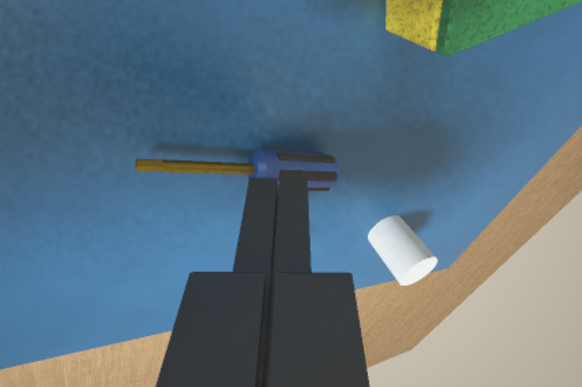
the screwdriver left-right offset from the gripper axis: left by 10mm
the cylinder along-axis offset from fingertips: 46mm
the cylinder L/R of the gripper: right
the spot at 371,91 L/R of the gripper: right
